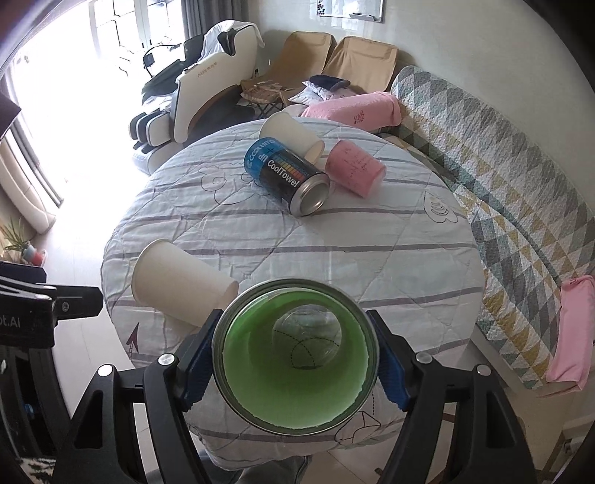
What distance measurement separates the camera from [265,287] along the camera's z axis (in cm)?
9.3

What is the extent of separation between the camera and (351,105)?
840 mm

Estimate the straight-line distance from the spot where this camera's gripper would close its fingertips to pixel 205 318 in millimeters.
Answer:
88

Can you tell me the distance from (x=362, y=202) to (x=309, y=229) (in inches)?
3.55

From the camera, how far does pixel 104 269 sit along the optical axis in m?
0.250

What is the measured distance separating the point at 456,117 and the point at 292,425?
1.328m

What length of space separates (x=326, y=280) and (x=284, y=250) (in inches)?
2.31

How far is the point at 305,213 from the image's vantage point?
281 mm

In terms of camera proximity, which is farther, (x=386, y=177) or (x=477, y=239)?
(x=477, y=239)

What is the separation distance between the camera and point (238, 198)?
0.302 metres

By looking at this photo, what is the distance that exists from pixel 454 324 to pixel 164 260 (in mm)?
307

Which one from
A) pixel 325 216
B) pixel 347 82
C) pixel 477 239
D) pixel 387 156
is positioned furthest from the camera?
pixel 347 82

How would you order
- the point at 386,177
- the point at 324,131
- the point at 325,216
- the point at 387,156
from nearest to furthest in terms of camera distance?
the point at 325,216 < the point at 386,177 < the point at 387,156 < the point at 324,131

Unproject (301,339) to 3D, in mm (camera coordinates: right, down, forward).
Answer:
(7, 79, 206)

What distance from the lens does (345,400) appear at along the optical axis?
0.081 metres

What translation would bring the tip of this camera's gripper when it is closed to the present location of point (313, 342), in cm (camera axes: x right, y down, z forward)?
(1.8, 4.5, 7.6)

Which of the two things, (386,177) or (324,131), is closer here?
(386,177)

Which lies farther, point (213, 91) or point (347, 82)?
point (213, 91)

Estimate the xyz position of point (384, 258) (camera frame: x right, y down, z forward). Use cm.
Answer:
(10.6, 0.4, 25.3)

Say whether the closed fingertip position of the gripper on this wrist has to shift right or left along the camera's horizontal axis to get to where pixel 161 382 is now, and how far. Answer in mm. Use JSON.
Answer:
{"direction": "left", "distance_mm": 44}

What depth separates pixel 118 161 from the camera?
63.72 inches

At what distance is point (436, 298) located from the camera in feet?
0.733

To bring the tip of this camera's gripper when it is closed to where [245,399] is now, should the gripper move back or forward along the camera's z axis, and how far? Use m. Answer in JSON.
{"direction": "back", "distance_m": 0.049}

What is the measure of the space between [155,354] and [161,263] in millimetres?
101

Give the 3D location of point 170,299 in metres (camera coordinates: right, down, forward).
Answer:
(-0.104, 0.038, 0.173)

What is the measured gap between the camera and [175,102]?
44.77 inches

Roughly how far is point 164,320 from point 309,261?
173 millimetres
